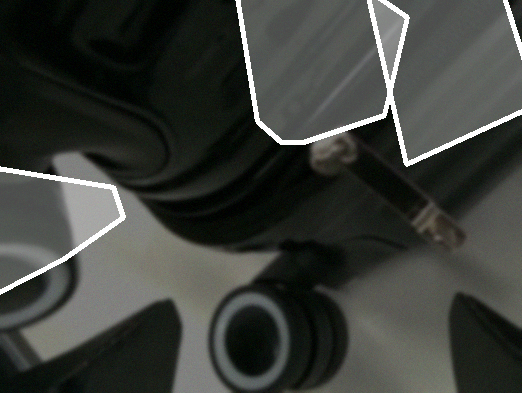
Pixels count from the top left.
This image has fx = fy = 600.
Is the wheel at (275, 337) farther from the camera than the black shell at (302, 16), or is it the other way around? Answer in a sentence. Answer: It would be the wheel.
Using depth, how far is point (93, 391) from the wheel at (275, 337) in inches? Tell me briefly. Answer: Best guess: 7 inches.
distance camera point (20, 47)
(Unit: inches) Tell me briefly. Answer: Roughly 5 inches.
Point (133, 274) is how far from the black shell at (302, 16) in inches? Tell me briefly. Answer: Roughly 12 inches in a straight line.
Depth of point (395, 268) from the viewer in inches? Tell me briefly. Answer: Roughly 11 inches from the viewpoint.
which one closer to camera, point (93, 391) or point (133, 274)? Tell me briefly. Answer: Point (93, 391), by the look of it.
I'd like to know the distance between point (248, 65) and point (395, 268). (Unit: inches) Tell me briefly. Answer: approx 6 inches
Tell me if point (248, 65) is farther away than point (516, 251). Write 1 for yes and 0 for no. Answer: 0
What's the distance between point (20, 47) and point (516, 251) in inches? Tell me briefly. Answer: Best guess: 8 inches.
